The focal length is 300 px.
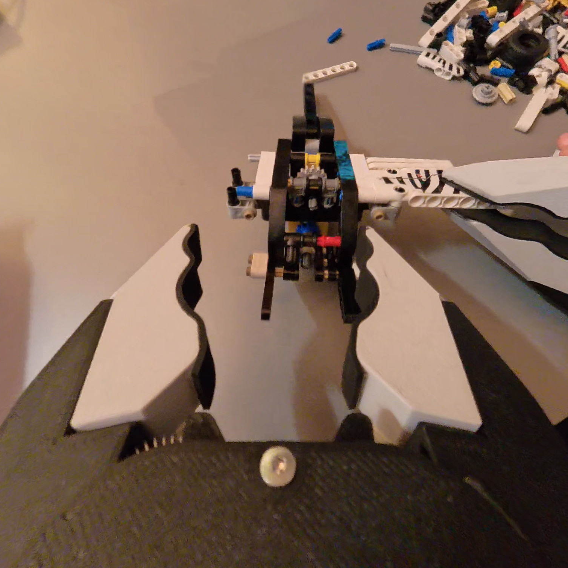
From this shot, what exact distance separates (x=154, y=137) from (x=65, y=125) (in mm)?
81

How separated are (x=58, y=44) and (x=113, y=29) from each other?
5.5 cm

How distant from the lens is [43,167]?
0.774ft

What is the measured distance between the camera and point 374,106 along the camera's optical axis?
235 mm

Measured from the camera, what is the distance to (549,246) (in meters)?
0.14

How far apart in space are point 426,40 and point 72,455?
0.34m

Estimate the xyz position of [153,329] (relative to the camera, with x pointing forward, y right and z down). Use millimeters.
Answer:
(82, -35, 12)

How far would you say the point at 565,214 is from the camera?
124 mm

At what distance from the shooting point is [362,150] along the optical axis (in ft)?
0.74

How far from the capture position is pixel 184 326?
83mm

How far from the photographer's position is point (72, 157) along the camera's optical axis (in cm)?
23.7

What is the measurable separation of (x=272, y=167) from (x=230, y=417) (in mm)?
142

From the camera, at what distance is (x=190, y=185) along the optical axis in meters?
0.23

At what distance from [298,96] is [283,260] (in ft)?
0.57

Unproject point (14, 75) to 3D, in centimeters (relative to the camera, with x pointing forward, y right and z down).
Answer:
(26.6, -25.0, -19.6)

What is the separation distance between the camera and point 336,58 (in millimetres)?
251

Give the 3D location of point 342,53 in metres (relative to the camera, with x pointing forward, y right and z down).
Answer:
(0.253, 0.052, -0.206)

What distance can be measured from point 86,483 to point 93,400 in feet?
0.05
